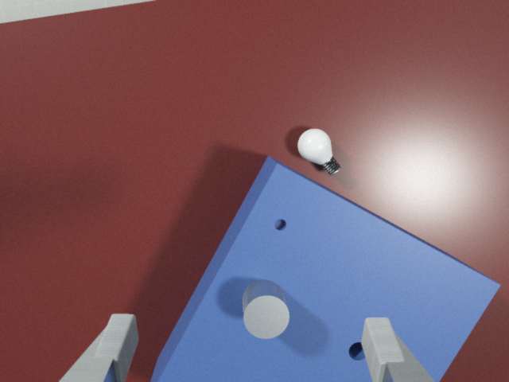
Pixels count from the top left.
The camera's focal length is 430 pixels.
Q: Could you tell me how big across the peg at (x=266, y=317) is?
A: 0.03 meters
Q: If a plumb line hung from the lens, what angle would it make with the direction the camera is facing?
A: 9°
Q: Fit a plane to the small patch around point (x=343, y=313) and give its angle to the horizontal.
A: 0°
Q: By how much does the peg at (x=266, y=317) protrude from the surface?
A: 0.03 meters
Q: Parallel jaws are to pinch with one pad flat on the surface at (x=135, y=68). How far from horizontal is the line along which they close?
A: 90°
